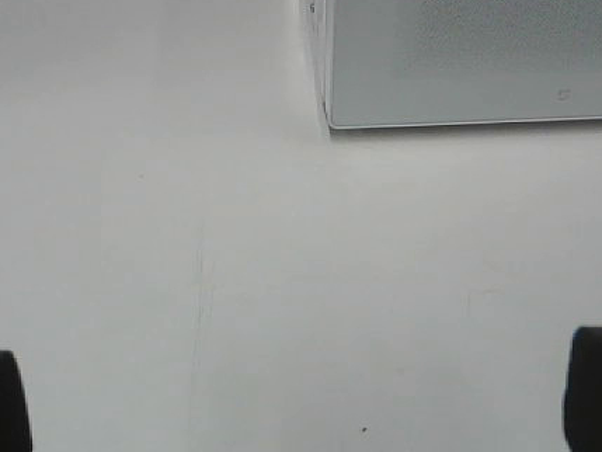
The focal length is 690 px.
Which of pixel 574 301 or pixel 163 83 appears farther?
pixel 163 83

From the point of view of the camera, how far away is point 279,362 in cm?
39.6

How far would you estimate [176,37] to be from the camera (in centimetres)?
61.4

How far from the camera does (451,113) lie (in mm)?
503

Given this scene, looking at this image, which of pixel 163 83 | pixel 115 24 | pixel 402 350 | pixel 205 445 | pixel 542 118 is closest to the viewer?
pixel 205 445

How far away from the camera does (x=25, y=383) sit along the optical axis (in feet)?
1.28

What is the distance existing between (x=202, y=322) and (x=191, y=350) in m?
0.02

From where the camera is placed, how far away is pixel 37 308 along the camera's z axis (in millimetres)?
423

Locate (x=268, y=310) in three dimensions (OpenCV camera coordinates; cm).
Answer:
(-2.0, 5.2, 42.0)

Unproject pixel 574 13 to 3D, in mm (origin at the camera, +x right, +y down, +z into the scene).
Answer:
(175, -136, 444)

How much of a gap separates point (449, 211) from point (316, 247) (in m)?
0.10

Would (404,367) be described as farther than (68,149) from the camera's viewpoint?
No

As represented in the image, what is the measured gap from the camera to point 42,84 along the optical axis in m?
0.57

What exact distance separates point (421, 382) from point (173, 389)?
0.14 meters

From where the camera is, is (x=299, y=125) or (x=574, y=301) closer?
(x=574, y=301)

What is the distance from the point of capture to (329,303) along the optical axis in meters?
0.42

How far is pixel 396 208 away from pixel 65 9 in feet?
1.26

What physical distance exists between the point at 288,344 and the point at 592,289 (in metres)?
0.19

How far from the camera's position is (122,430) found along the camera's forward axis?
0.37 m

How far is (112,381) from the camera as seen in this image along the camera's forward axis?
38.9 cm

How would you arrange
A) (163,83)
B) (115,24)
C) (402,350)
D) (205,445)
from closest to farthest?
(205,445) < (402,350) < (163,83) < (115,24)

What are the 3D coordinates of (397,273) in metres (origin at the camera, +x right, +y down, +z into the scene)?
(0.061, 0.030, 0.439)

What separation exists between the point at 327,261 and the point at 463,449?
0.465ft
